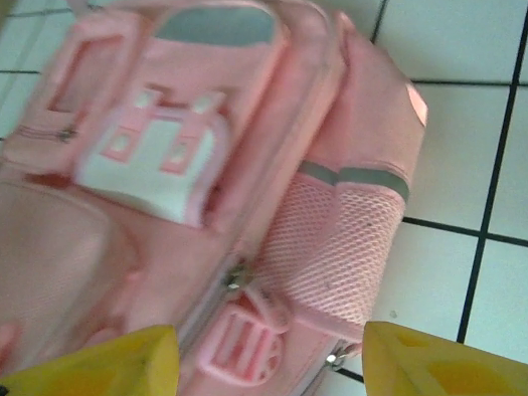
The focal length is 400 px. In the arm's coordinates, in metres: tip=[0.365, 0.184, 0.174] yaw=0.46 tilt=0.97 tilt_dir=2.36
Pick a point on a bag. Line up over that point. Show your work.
Bag: pixel (139, 184)
Spot straight below the gripper: (388, 363)
Gap right in the image ≈ -0.114 m
Gap up in the image ≈ 0.099 m
Image right, in the arm's axes = (cos(yaw), sin(yaw)) = (cos(0.46), sin(0.46)) = (0.896, 0.444)
Image up, in the arm's axes = (-sin(yaw), cos(yaw)) = (-0.444, 0.896)
Move = gap right × image right + gap up × image up = -0.114 × (0.896, 0.444) + 0.099 × (-0.444, 0.896) = (-0.146, 0.038) m
Target = tip + move = (0.365, 0.184) + (-0.146, 0.038) = (0.219, 0.222) m
Distance to move = √((-0.146)² + 0.038²) = 0.151 m
Lined up before the move (within 0.02 m)? 0.151 ≥ 0.02, so no
